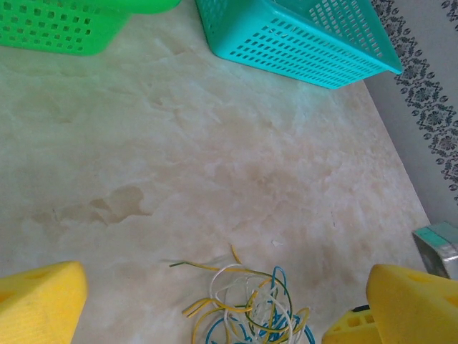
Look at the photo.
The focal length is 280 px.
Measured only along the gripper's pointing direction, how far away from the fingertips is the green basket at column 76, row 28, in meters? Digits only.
0.155

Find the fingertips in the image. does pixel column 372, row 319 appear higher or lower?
lower

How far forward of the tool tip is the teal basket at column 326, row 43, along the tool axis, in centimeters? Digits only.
30.7

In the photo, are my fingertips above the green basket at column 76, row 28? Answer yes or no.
no

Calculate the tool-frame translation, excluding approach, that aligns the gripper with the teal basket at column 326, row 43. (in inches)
right: 4.8 and up: 2.6

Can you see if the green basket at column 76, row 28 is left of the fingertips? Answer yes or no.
yes

